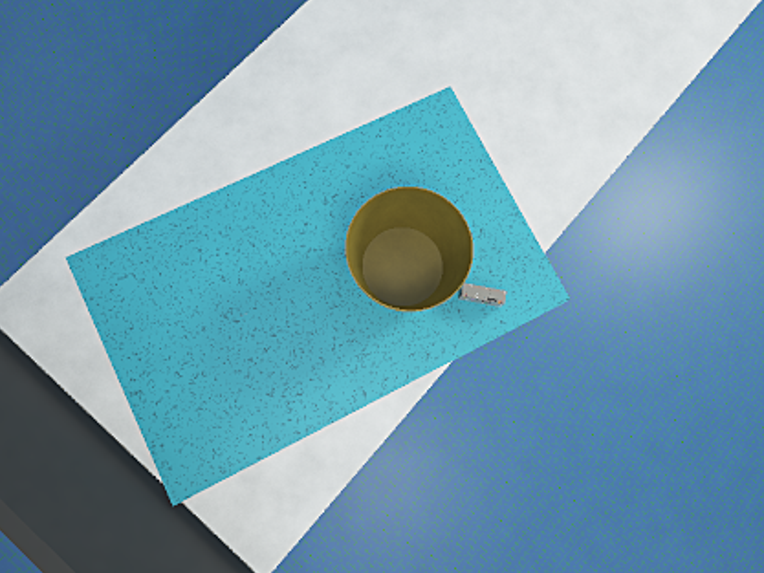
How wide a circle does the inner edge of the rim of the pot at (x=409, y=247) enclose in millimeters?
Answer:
179 millimetres.
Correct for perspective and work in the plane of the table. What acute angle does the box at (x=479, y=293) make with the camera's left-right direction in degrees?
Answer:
10°.
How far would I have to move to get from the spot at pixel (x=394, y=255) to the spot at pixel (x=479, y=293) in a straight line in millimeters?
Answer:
150 millimetres.
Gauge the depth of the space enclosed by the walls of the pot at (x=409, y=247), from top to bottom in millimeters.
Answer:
124 millimetres.
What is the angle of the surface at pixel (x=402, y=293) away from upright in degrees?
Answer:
89°.
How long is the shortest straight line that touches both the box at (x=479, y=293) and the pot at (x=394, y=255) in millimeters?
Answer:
23 millimetres.
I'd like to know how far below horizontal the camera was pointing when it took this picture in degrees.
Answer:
79°.
